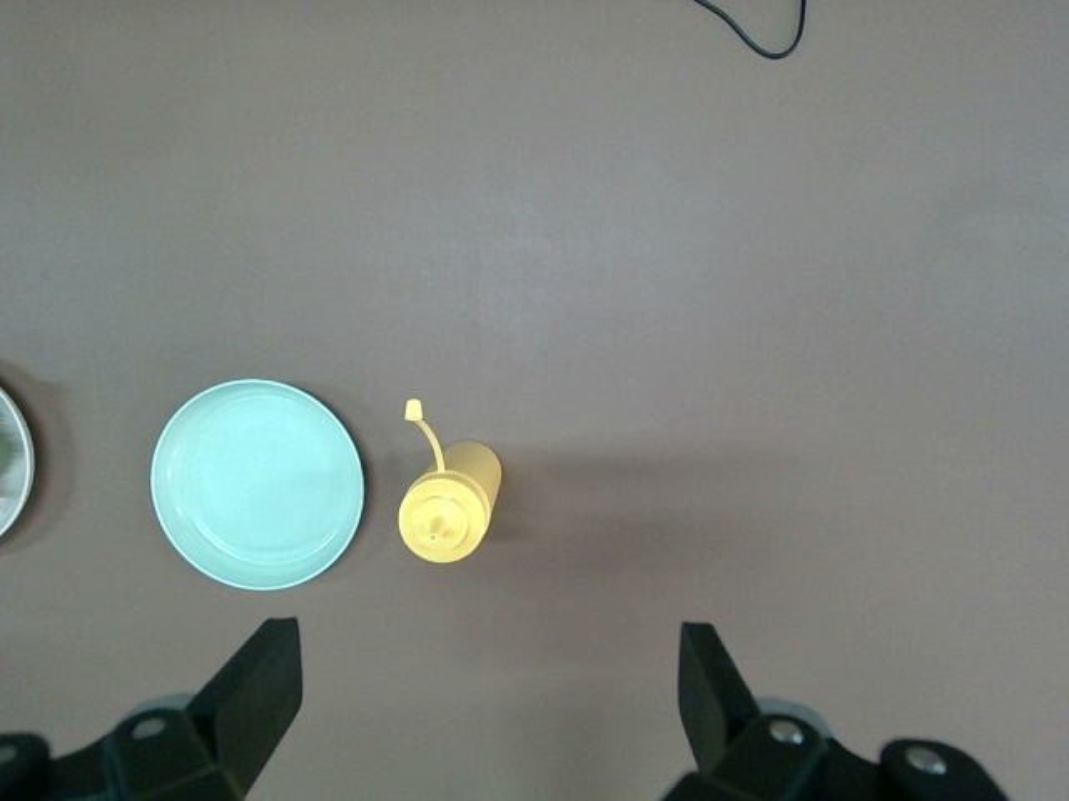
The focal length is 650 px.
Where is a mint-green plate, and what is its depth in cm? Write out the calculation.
Position in the image: (258, 476)
Opposite edges: (181, 408), (333, 560)
Span in the image = √((333 - 181)² + (560 - 408)²) = 215 px
Actual span ≈ 19.7 cm
Distance from the camera = focal length × actual span / span in the image = 650 × 19.7 / 215 = 59.6 cm
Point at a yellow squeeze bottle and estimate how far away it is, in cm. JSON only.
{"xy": [446, 508], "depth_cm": 43.7}
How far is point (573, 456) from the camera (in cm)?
61.1
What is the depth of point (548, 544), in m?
0.620
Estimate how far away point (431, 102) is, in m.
0.581
